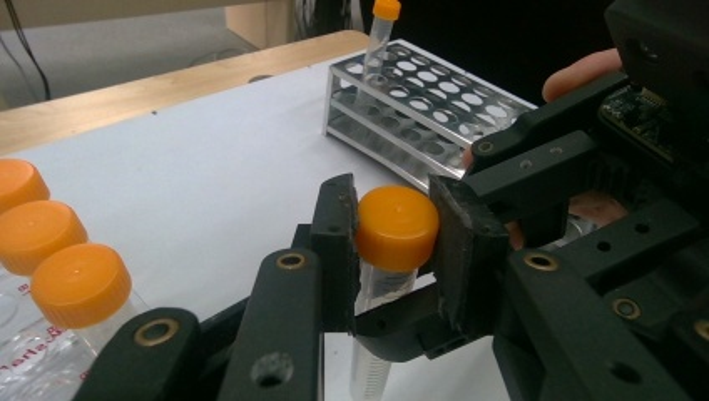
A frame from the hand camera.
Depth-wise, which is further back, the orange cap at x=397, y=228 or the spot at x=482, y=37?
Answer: the spot at x=482, y=37
